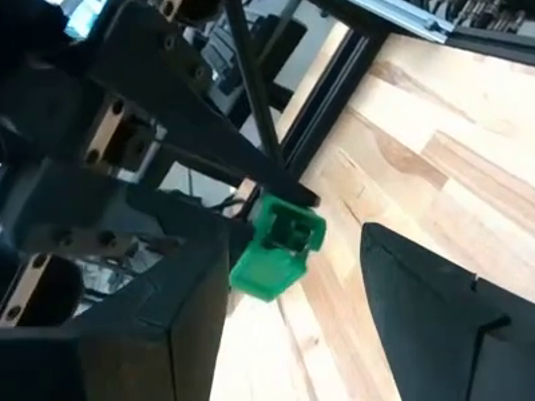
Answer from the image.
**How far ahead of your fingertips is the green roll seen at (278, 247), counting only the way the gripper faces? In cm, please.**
1.5 cm

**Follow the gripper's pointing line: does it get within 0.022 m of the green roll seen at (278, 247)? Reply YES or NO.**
YES

